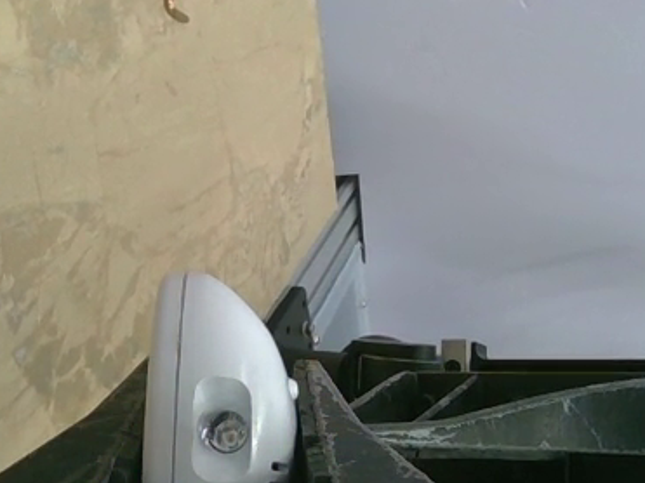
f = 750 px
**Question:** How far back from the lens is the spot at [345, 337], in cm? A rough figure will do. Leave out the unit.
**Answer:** 75

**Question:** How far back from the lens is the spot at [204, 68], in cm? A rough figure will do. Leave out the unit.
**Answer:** 44

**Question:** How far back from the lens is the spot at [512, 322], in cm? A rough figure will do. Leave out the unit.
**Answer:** 80

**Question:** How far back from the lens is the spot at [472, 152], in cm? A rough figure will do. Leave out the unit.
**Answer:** 73

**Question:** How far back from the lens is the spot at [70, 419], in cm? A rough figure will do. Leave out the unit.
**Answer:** 32

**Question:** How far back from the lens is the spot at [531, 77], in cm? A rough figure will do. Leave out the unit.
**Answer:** 68

